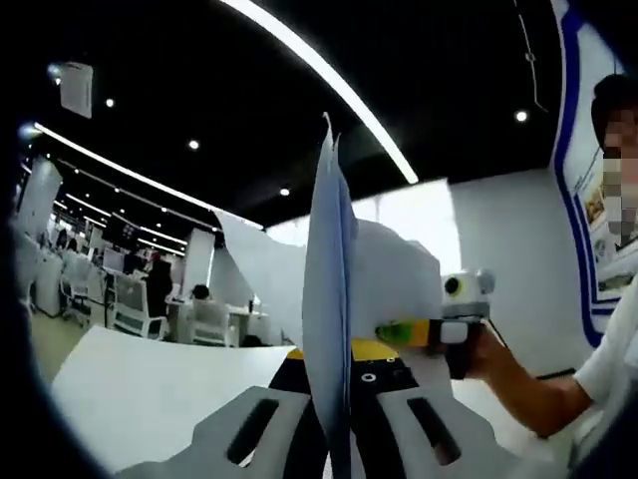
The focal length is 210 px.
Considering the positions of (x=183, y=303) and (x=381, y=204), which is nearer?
(x=183, y=303)

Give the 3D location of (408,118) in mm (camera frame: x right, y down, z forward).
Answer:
(799, -1395, 2027)

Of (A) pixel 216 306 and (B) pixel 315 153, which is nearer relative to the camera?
(A) pixel 216 306

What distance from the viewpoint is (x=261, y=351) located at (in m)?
0.903

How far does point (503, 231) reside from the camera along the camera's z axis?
6.313 feet

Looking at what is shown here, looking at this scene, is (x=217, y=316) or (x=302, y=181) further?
(x=302, y=181)

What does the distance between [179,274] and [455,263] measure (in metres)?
6.163

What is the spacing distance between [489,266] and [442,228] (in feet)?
2.643

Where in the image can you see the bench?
[150,389]

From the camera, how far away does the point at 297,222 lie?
430.9 cm

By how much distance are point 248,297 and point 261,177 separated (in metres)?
2.925

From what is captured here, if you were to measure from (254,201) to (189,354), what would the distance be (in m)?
3.803

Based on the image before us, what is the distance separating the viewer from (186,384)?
345 mm

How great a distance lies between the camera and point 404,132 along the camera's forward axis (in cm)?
223.9

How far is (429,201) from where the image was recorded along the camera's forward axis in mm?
2682

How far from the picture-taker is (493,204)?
207.7 cm

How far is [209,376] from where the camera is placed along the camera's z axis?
45.1 centimetres

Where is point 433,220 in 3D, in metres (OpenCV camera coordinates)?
(1.249, -0.265, 2.575)
